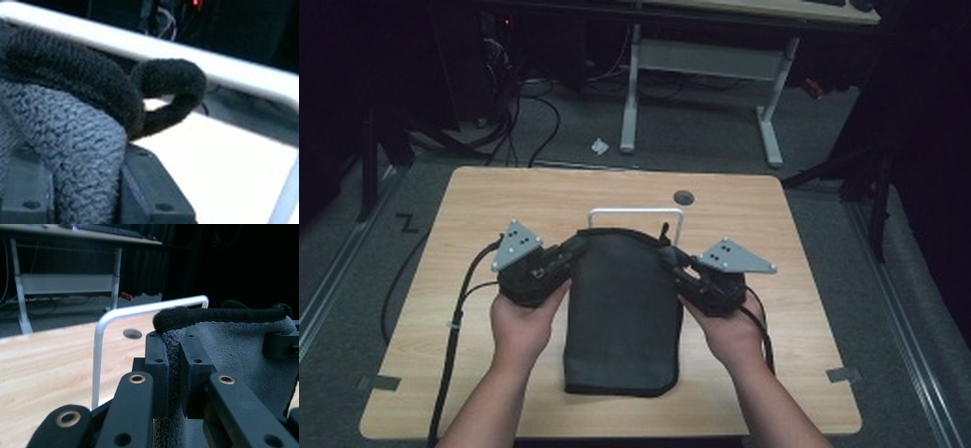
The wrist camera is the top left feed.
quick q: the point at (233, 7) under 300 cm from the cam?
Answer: yes
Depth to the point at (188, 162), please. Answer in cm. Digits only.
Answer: 45.2
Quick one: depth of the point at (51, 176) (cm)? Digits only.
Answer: 8.4
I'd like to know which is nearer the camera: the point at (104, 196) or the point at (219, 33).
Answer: point at (104, 196)
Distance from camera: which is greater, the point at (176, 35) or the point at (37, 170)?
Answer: point at (176, 35)
